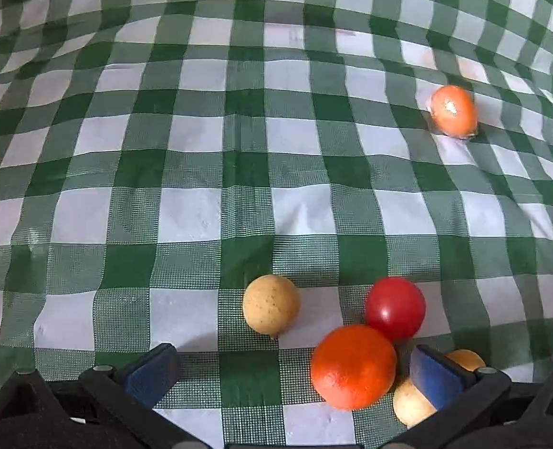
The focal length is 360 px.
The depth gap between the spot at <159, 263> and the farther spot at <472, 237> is 3.0 cm.
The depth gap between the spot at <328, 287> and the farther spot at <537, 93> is 11.9 cm.
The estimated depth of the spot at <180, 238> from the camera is 17.3 cm.
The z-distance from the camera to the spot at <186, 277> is 16.4 cm.
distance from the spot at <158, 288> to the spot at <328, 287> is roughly 8.2 cm
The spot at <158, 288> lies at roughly 16.0 cm from the camera.
